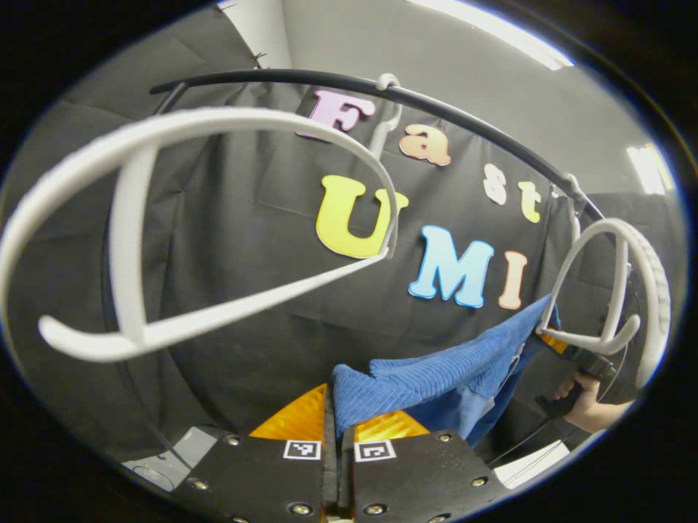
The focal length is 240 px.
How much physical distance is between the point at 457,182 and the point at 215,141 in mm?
1036

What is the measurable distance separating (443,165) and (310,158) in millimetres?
577

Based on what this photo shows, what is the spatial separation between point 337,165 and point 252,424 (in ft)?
4.320

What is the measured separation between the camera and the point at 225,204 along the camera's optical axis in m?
0.697

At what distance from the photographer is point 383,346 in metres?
0.814

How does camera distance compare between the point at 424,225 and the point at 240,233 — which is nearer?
the point at 240,233

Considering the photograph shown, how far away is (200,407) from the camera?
2.281 feet

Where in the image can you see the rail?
[452,112]

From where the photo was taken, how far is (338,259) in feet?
2.615

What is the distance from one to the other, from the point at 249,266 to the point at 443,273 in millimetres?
718

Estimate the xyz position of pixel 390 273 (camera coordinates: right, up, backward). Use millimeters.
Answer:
(149, -49, -826)

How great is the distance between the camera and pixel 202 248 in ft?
2.211

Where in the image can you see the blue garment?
[448,378]

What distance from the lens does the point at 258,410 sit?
0.734 meters

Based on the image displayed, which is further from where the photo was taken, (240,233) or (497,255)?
(497,255)

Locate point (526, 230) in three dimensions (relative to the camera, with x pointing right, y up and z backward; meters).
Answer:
(0.982, 0.194, -0.990)

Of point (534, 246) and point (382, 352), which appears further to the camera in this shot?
point (534, 246)

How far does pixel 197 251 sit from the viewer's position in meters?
0.669

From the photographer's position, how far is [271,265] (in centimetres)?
74.0
